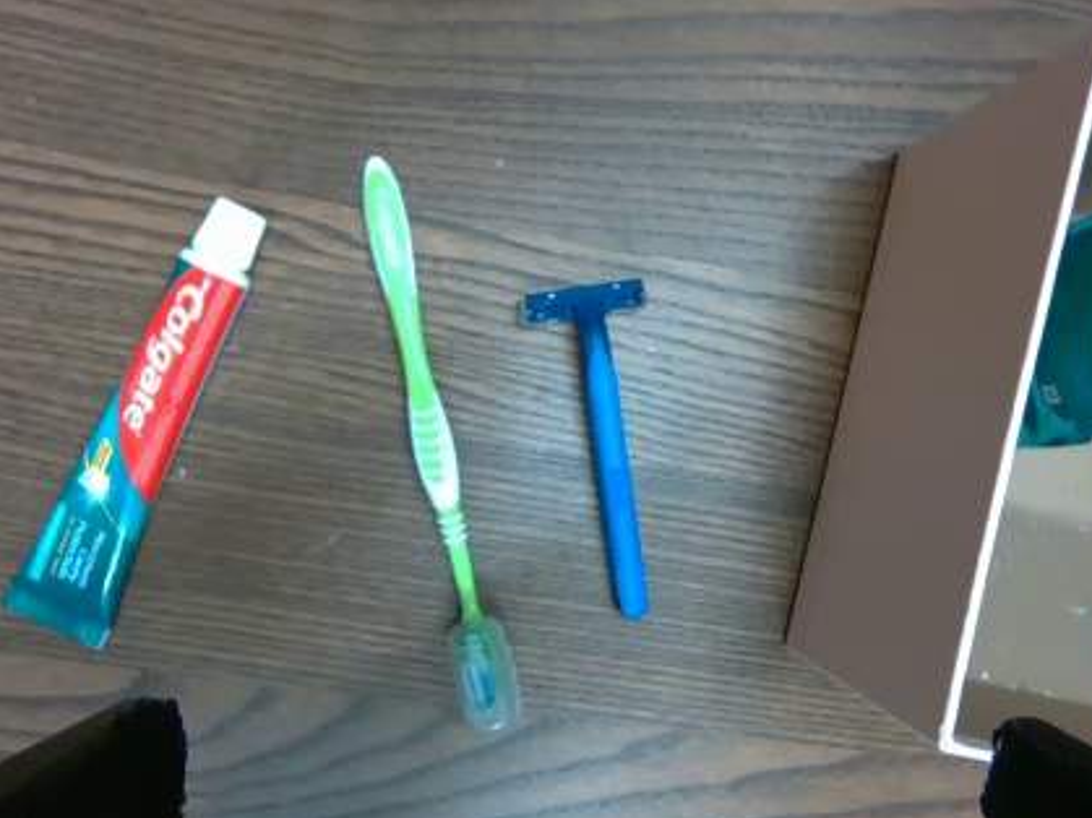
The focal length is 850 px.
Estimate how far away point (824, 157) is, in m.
0.302
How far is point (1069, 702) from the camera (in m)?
0.317
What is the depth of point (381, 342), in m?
0.282
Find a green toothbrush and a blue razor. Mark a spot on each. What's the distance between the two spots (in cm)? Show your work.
Green toothbrush: pixel (483, 657), depth ≈ 26.6 cm
Blue razor: pixel (582, 306), depth ≈ 27.9 cm
Offset in the image plane ≈ 11.7 cm
Depth offset = 27.9 - 26.6 = 1.3 cm
Straight-line distance = sqrt(offset in the image plane^2 + depth offset^2) = sqrt(11.7^2 + 1.3^2) = 11.8 cm
